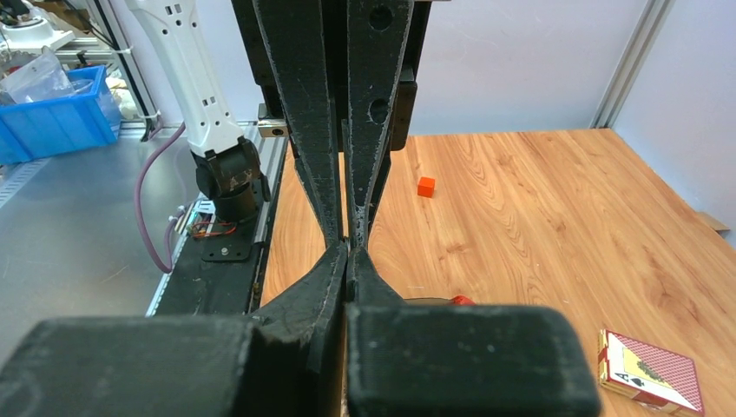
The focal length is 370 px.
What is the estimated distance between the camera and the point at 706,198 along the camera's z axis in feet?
2.045

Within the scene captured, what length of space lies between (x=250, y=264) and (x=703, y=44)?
0.824 metres

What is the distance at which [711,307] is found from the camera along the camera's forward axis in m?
0.487

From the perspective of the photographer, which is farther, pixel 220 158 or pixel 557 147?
pixel 557 147

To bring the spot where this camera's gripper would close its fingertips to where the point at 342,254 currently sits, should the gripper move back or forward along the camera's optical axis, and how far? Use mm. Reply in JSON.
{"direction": "back", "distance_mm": 20}

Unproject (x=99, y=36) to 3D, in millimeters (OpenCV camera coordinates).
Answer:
(-511, -328, 710)

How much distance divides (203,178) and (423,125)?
1.709 ft

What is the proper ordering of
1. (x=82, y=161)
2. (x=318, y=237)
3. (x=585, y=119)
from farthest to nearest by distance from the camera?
(x=585, y=119)
(x=82, y=161)
(x=318, y=237)

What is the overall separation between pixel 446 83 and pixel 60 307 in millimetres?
771

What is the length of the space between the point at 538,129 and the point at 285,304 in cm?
92.8

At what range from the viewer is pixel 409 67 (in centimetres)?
16.9

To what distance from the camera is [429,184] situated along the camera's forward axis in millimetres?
651

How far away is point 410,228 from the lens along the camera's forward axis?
1.967 ft

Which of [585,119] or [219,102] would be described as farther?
[585,119]

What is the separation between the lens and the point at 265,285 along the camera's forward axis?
523 millimetres

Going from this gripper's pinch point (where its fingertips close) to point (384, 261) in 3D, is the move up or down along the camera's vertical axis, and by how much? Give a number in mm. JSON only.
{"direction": "down", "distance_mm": 64}

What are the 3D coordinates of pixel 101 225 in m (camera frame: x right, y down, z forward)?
(-0.434, 0.031, 0.608)

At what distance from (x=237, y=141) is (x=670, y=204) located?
28.36 inches

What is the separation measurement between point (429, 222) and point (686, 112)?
0.510 m

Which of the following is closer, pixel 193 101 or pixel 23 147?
pixel 193 101

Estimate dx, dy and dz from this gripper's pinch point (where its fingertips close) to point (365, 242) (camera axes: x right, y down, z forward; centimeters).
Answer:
(0.7, -0.3, 0.7)

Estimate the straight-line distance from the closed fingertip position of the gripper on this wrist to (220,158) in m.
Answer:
0.413

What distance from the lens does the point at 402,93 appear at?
0.556 ft

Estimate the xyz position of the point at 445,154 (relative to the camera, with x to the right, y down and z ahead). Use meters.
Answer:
(0.164, -0.105, 0.750)

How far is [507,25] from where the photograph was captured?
2.369 ft

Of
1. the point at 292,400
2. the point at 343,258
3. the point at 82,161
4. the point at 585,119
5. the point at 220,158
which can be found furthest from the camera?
the point at 585,119

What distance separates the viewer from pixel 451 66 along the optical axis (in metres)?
0.774
